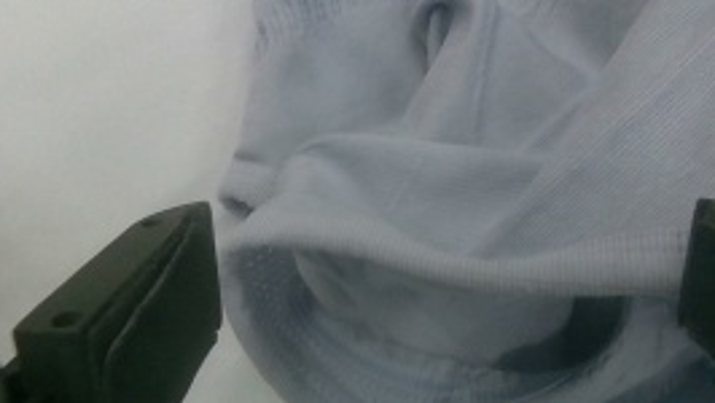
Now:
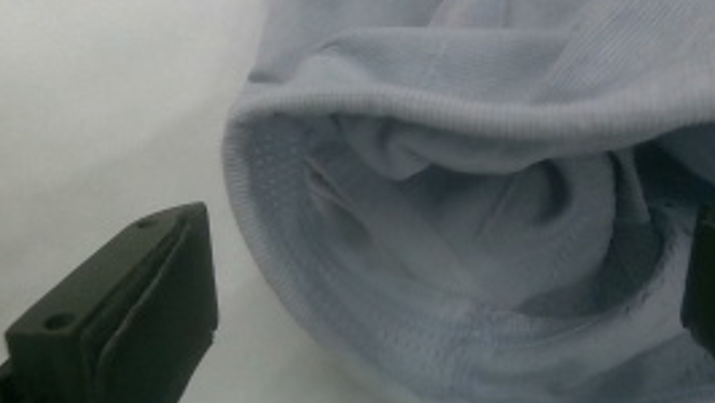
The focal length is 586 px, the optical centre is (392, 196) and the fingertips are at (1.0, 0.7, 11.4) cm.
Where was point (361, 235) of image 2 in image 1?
[347, 304]
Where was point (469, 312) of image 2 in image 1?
[449, 372]
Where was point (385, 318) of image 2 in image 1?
[373, 385]
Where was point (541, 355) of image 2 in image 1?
out of view
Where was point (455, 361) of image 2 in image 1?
out of view
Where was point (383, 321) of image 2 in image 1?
[371, 388]
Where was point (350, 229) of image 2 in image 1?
[336, 305]
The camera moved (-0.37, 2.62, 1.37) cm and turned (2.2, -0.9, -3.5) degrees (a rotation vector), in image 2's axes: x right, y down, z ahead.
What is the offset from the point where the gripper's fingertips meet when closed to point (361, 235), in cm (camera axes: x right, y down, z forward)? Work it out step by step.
Same point in image 1: (347, 304)
Lens distortion: small
Without the rotation = (347, 304) rotated by (-2.2, 0.9, 3.5) degrees = (349, 325)
Shift in y = 325 - 235 = 90 px
Pixels from centre = 325 - 196 = 129 px
Depth = (focal length × move down - pixels from centre × move ahead) / shift = (586 × 2.62 - 129 × 1.37) / 90 = (1535.32 - 176.73) / 90 = 1358.59 / 90 = 15.1 cm
Right of the camera = (x - centre x) × depth / focal length = (361 - 392) × 15.1 / 586 = -0.8 cm
Down from the camera = (y - centre y) × depth / focal length = (235 - 196) × 15.1 / 586 = 1.0 cm
From the fingertips = (right, down, depth) - fingertips = (-0.8, 1.0, 15.1) - (1.0, 0.7, 11.4) = (-1.8, 0.3, 3.7) cm
Between the fingers? no
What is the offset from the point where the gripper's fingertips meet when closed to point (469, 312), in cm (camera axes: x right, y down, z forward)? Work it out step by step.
Same point in image 1: (449, 372)
Lens distortion: small
Without the rotation = (449, 372) rotated by (-2.2, 0.9, 3.5) degrees = (447, 401)
Shift in y = 401 - 312 = 89 px
Pixels from centre = 401 - 196 = 205 px
Depth = (focal length × move down - pixels from centre × move ahead) / shift = (586 × 2.62 - 205 × 1.37) / 89 = (1535.32 - 280.85) / 89 = 1254.47 / 89 = 14.1 cm
Right of the camera = (x - centre x) × depth / focal length = (469 - 392) × 14.1 / 586 = 1.9 cm
Down from the camera = (y - centre y) × depth / focal length = (312 - 196) × 14.1 / 586 = 2.8 cm
From the fingertips = (right, down, depth) - fingertips = (1.9, 2.8, 14.1) - (1.0, 0.7, 11.4) = (0.9, 2.1, 2.7) cm
Between the fingers? no
